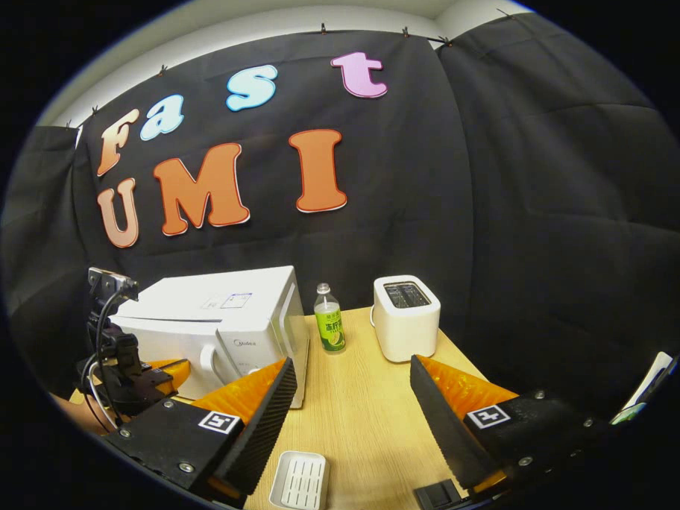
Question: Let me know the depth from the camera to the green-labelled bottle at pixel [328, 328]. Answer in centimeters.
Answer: Around 53.3 centimeters.

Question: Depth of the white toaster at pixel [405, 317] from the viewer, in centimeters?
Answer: Approximately 43.7 centimeters.

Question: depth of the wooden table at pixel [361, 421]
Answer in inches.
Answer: The depth is 12.7 inches.

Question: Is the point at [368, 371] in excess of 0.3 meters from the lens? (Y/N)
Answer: Y

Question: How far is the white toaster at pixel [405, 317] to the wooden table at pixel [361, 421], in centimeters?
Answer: Around 24.5 centimeters.

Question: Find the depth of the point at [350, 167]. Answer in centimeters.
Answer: 68.2 centimeters from the camera.

